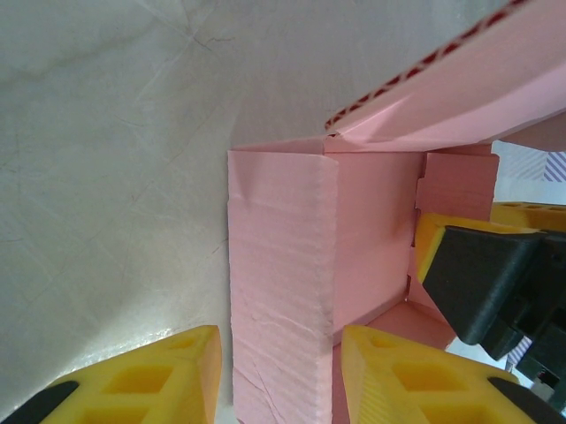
Prompt: To center the gripper on the paper box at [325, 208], go left or right?
Response: right

Prompt: Determine the vertical component, in the gripper camera image, of the paper box's offset from the gripper's pointing line. [cm]
Response: up: 3.6

Prompt: How far forward, along the gripper's axis, is the paper box from the tips of the jaws? [cm] Just the number.
Response: 0.9

